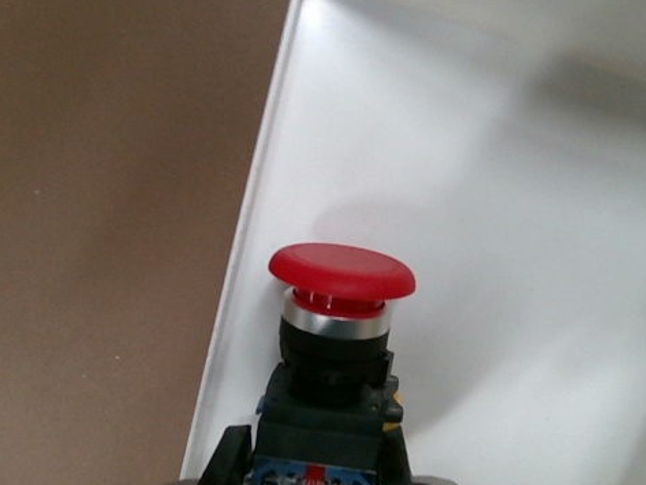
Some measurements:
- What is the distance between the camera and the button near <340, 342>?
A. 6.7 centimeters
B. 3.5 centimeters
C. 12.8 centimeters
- C.
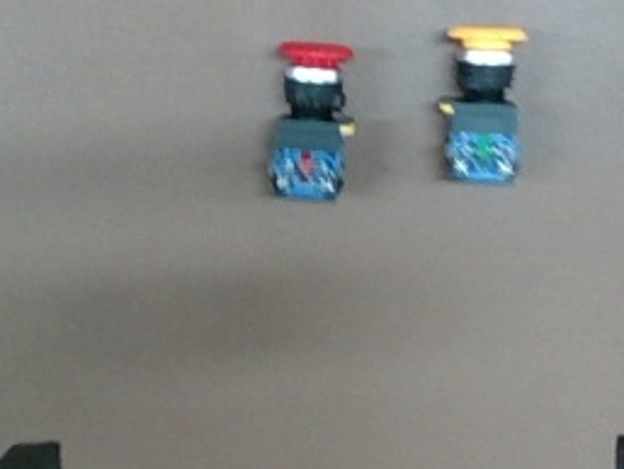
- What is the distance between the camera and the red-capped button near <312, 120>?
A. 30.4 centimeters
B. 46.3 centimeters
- B.
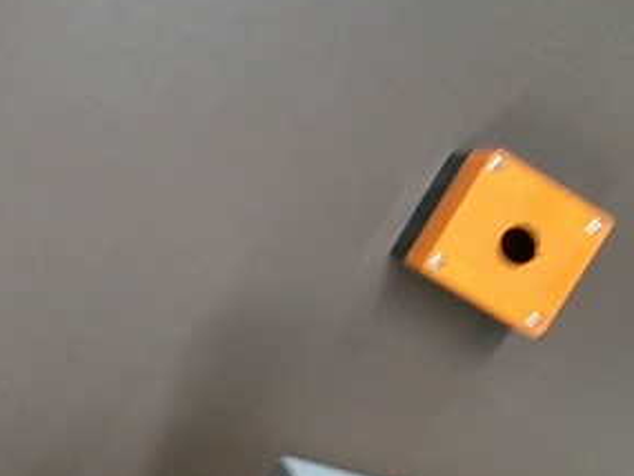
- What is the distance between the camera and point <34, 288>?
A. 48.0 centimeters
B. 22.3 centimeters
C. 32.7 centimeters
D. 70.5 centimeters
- A.
